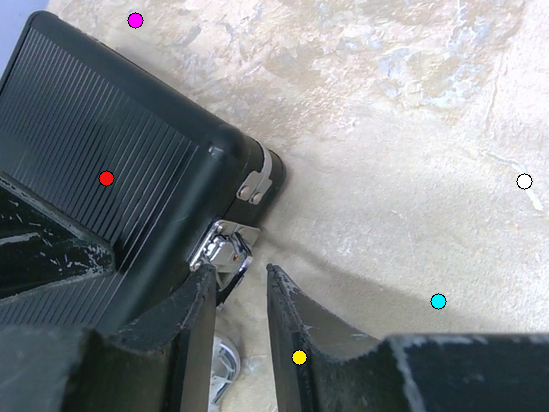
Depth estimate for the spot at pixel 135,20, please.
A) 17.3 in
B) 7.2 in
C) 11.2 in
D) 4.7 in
C
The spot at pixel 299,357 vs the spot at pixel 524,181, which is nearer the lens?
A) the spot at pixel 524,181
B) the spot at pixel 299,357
B
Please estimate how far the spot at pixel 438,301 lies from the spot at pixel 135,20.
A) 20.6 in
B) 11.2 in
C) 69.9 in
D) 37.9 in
B
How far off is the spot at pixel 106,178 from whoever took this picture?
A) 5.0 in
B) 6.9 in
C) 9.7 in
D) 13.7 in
B
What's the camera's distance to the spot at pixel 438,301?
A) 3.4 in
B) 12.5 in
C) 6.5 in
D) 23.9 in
C
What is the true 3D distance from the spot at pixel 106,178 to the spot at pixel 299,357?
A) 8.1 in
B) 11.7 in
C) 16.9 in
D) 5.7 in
D
